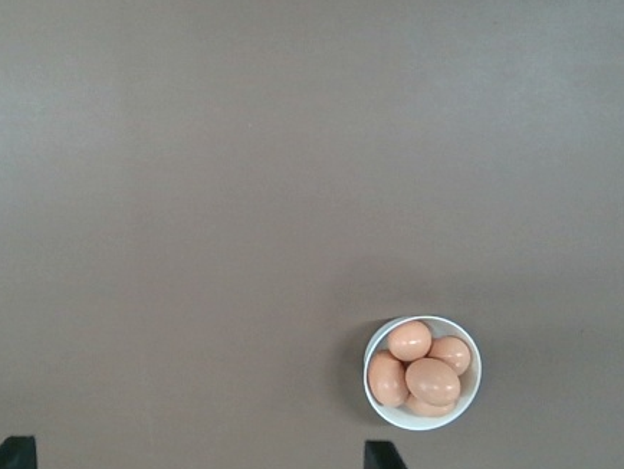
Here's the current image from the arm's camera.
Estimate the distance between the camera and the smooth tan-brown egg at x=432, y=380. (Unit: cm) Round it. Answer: 53
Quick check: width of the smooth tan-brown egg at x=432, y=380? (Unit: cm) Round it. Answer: 5
